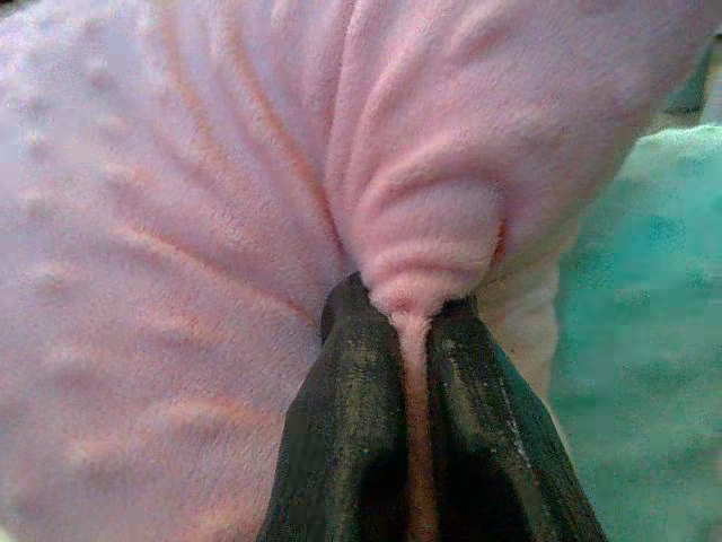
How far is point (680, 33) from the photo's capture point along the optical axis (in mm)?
70

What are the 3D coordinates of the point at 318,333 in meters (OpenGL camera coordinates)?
(-0.008, -0.014, -0.094)

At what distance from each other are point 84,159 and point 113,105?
0.016m

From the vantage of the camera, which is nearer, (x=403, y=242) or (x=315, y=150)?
(x=403, y=242)

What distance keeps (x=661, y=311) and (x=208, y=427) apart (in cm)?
12.1

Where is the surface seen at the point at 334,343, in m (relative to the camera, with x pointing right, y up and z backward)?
(-0.004, -0.012, -0.072)

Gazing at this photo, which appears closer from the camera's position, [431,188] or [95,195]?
[431,188]

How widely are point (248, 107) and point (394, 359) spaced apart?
0.220 ft

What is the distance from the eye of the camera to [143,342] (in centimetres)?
8.8

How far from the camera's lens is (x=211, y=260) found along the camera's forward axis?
0.310ft

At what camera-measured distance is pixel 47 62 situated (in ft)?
0.399

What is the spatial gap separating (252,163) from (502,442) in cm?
7.6

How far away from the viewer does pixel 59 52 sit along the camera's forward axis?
0.123 m

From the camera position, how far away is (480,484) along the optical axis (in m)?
0.056

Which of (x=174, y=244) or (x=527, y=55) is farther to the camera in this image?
(x=174, y=244)

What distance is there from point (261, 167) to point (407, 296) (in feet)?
0.162

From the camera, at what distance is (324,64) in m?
0.085

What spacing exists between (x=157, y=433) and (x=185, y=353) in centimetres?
1.5

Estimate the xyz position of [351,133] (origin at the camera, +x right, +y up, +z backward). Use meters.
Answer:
(-0.001, 0.026, -0.091)

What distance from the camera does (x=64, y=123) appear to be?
116 mm

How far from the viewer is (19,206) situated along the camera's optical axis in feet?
0.339
